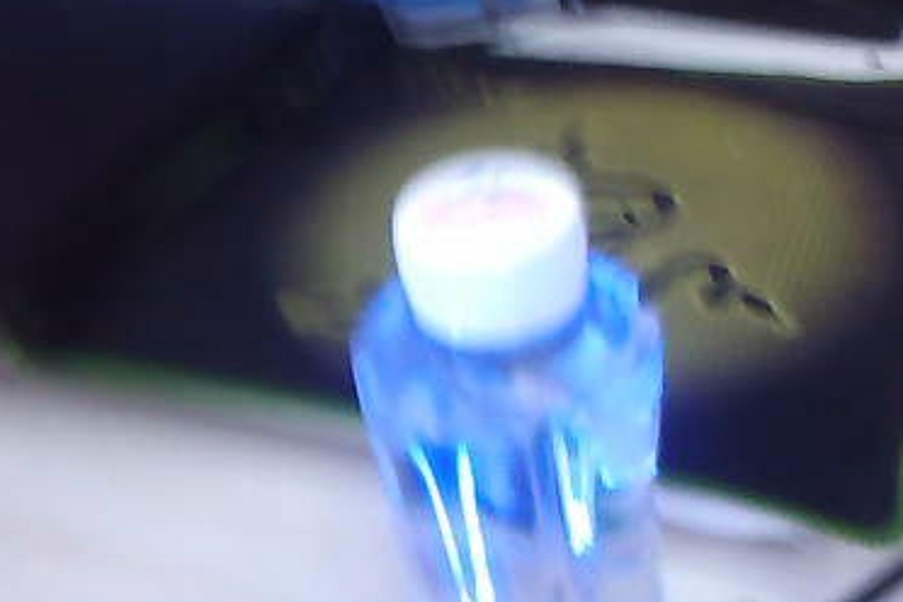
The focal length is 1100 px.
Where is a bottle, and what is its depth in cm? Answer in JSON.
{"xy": [518, 513], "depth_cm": 18.7}
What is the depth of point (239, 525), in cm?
36.3
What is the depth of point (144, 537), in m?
0.36
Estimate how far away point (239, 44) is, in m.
0.46
